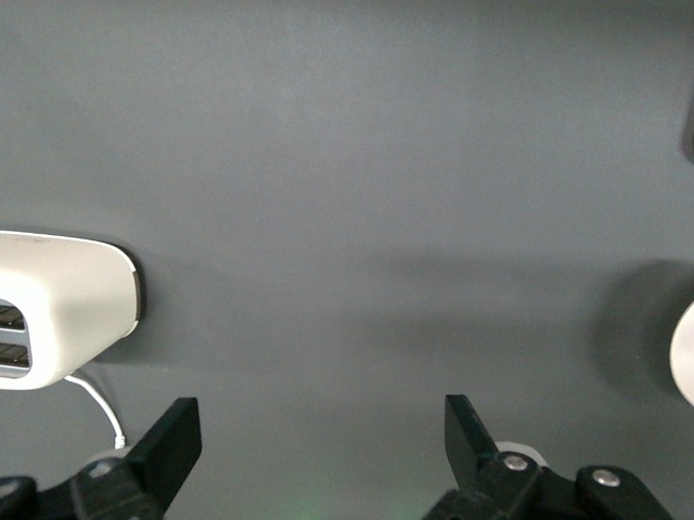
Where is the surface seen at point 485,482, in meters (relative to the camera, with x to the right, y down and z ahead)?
(0.032, 0.052, 0.100)

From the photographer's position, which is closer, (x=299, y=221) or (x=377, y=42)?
(x=377, y=42)

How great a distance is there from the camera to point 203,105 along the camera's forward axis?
1.624 feet

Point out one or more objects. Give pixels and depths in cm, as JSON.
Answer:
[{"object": "toaster", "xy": [60, 309], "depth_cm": 41.4}]

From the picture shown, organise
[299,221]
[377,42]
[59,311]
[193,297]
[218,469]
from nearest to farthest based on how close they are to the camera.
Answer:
[59,311]
[377,42]
[299,221]
[193,297]
[218,469]

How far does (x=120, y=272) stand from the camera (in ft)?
1.689

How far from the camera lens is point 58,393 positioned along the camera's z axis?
2.020 feet

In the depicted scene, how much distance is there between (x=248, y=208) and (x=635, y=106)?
1.521 ft

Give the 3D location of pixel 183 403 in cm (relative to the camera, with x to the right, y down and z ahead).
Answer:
(-5.8, 4.8, 14.6)

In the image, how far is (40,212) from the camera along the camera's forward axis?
54.3 centimetres

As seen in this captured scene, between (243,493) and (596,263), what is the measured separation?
0.603 metres

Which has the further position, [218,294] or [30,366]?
[218,294]

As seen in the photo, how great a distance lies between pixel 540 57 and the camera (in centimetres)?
46.0

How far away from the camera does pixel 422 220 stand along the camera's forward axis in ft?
1.691

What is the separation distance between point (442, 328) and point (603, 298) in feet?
0.670

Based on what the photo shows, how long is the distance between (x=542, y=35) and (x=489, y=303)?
0.314m

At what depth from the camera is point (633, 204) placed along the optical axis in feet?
1.624

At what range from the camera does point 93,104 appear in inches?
19.78
